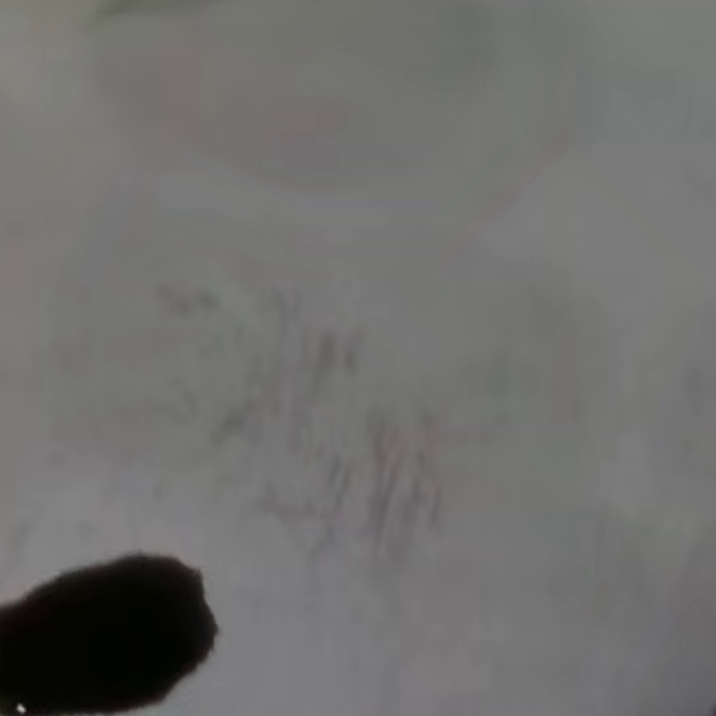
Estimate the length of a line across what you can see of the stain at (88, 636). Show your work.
Real size ≈ 2.7 cm
Edge pixels: (71, 571), (109, 715)
Size in pixels = √((109 - 71)² + (715 - 571)²) = 149 px
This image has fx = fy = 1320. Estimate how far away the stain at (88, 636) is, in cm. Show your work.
Depth = focal length × real size / size in pixels = 1320 × 2.7 / 149 = 23.9 cm
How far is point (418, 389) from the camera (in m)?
0.26
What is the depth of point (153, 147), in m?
0.28
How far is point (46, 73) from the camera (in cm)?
28.1
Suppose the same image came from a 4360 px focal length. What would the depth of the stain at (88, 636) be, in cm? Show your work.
Depth = focal length × real size / size in pixels = 4360 × 2.7 / 149 = 79.0 cm
